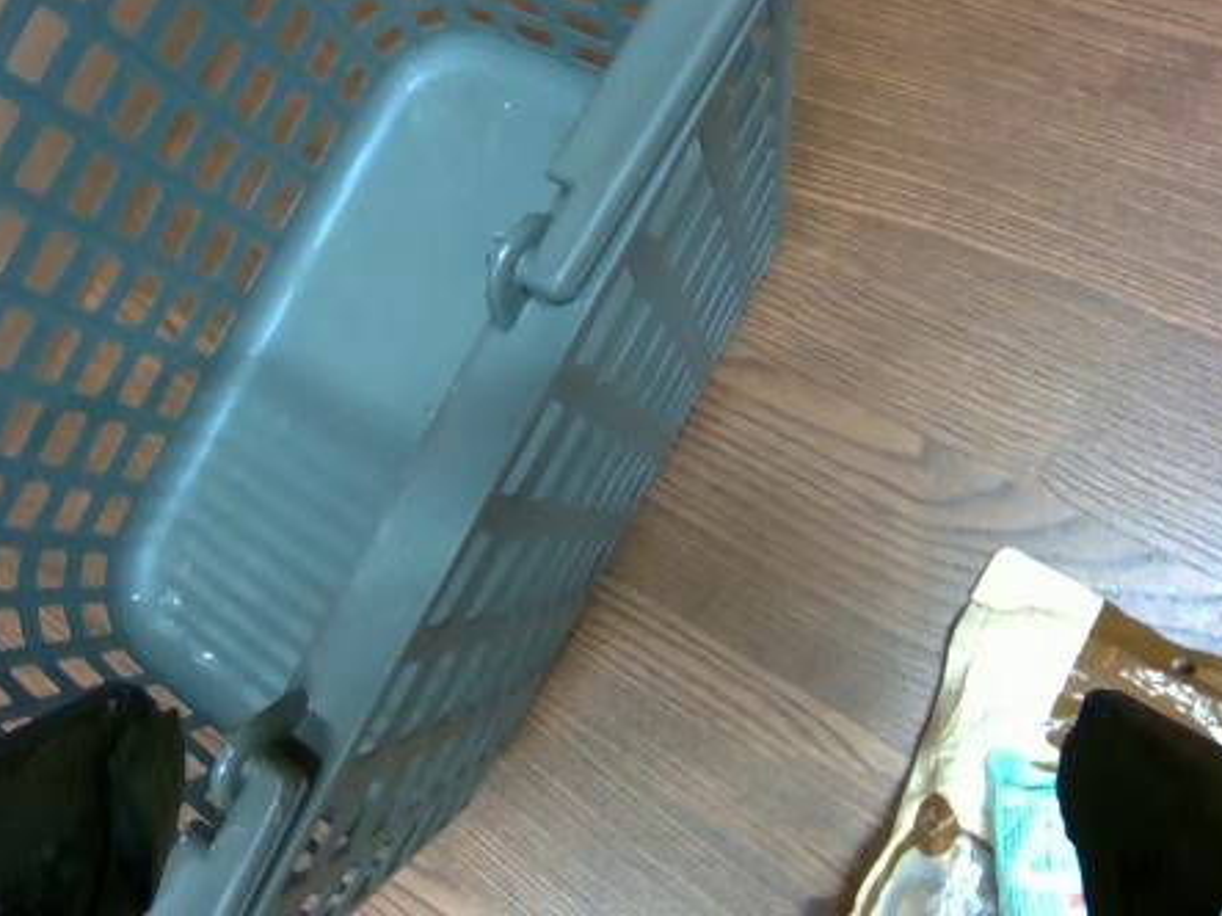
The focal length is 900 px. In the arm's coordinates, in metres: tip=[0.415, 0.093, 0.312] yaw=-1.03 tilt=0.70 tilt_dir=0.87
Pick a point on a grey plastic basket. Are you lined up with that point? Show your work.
Grey plastic basket: pixel (246, 222)
Where the gripper would land, going straight down: (778, 638)
Offset right in the picture ≈ -0.245 m
Offset up in the picture ≈ 0.195 m
Picture right, in the arm's axes = (cos(yaw), sin(yaw)) = (cos(-1.03), sin(-1.03)) = (0.515, -0.857)
Picture up, in the arm's axes = (-sin(yaw), cos(yaw)) = (0.857, 0.515)
Move = offset right × picture right + offset up × picture up = -0.245 × (0.515, -0.857) + 0.195 × (0.857, 0.515) = (0.041, 0.310) m
New position = tip + move = (0.415, 0.093) + (0.041, 0.310) = (0.456, 0.403) m
Distance to move = √(0.041² + 0.310²) = 0.313 m
Lined up (within 0.02 m)? 0.313 ≥ 0.02, so no
